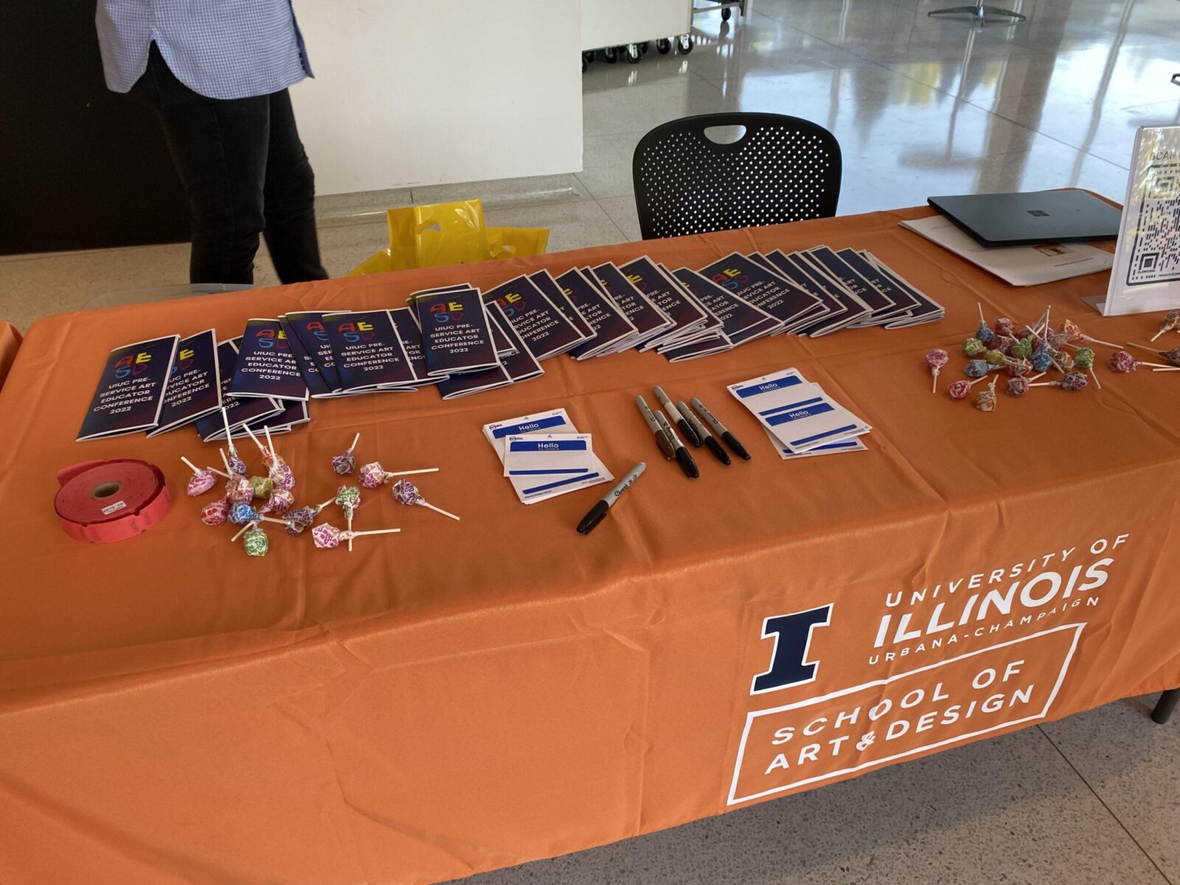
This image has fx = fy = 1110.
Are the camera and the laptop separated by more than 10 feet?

no

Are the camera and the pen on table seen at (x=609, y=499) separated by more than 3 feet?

yes

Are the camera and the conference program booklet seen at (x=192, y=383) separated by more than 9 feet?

no

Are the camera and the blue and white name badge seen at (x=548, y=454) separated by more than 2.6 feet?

yes

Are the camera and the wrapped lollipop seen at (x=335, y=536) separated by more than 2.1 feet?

yes

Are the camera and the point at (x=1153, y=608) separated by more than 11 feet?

no

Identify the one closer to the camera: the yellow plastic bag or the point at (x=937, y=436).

the point at (x=937, y=436)

